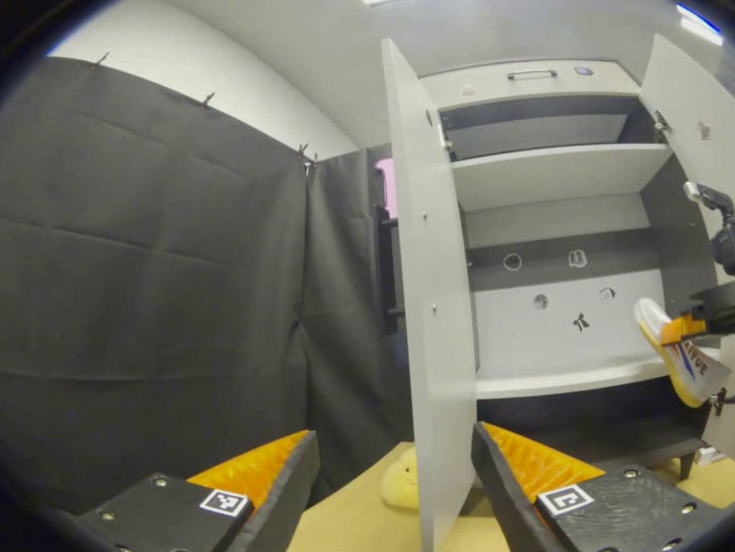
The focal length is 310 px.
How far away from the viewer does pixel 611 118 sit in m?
0.481

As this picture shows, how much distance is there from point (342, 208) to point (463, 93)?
0.795 meters

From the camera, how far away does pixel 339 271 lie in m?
1.198

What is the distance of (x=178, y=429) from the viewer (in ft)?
2.272

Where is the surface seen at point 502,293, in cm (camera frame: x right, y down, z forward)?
(33.4, 4.9, 70.0)

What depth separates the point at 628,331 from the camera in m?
0.540

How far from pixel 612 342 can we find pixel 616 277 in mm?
187

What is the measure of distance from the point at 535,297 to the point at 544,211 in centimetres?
25.3

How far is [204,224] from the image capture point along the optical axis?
3.127ft

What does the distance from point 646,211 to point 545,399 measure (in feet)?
2.044

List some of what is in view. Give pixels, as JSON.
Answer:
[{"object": "tan floor", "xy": [357, 546]}, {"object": "sneaker", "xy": [680, 356]}]

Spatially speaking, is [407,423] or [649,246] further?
[407,423]

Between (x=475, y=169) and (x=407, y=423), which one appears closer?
(x=475, y=169)

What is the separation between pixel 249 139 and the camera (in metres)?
1.193

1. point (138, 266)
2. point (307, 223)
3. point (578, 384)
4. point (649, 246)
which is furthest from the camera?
point (307, 223)

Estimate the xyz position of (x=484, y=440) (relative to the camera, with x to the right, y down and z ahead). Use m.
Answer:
(0.056, 0.093, 0.123)

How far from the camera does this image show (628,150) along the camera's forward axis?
1.290 feet

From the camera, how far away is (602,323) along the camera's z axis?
1.891ft
